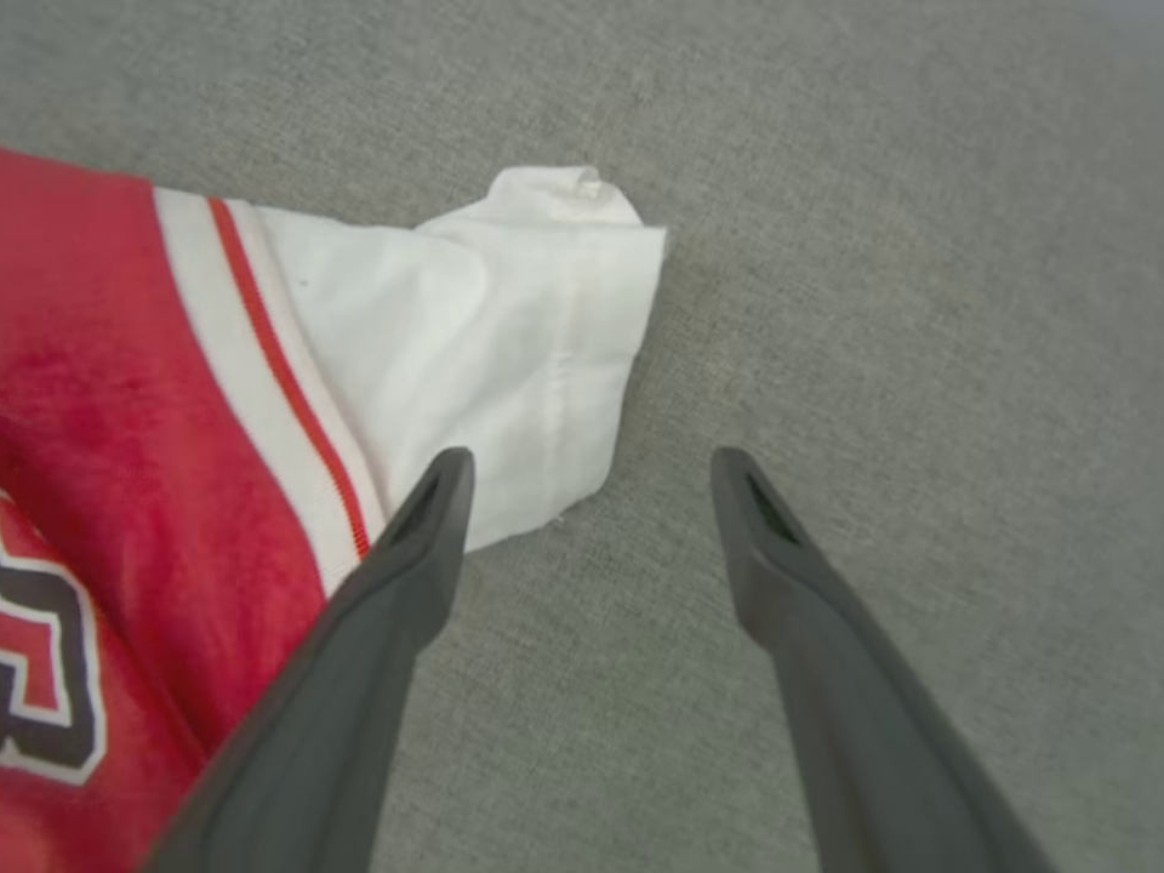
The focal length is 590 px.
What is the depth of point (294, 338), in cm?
11.6
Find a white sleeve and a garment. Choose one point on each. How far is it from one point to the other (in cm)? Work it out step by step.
White sleeve: at (474, 313), depth ~ 12.0 cm
Garment: at (152, 380), depth ~ 11.1 cm
Gap in the image plane ~ 6.2 cm
Depth gap = 12.0 - 11.1 = 0.9 cm
Total distance = sqrt(gap in the image plane**2 + depth gap**2) = sqrt(6.2**2 + 0.9**2) = 6.3 cm
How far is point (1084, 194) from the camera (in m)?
0.178
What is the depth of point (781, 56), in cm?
16.7
